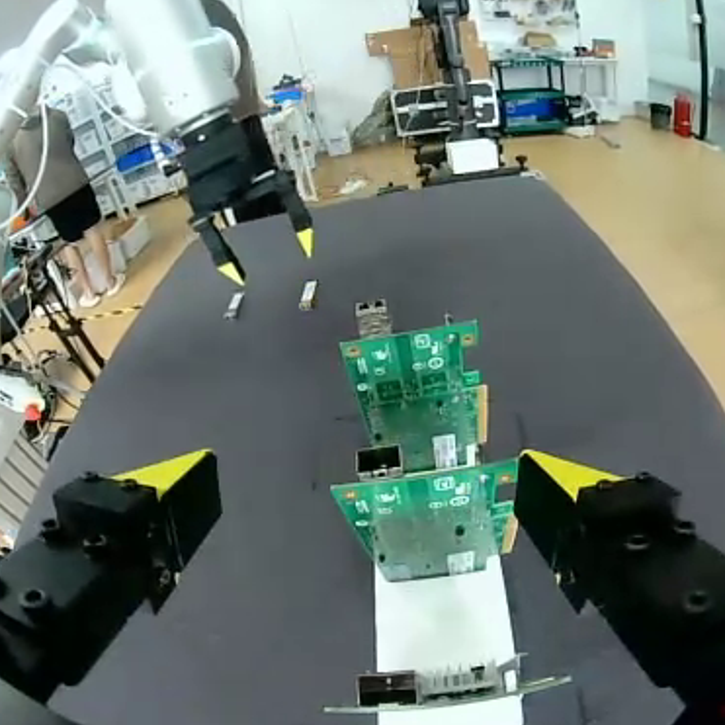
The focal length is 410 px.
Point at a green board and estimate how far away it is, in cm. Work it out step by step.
Pixel: (415, 389)
Endpoints: (362, 410), (478, 391)
Apparent size = √((478 - 362)² + (410 - 391)²) = 118 px
Physical size ≈ 6.3 cm
Distance = focal length · physical size / apparent size = 410 · 6.3 / 118 = 21.9 cm
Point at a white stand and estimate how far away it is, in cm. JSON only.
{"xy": [440, 620], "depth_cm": 19.3}
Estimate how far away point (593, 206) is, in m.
2.058
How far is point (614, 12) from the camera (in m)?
2.880
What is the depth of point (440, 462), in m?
0.251
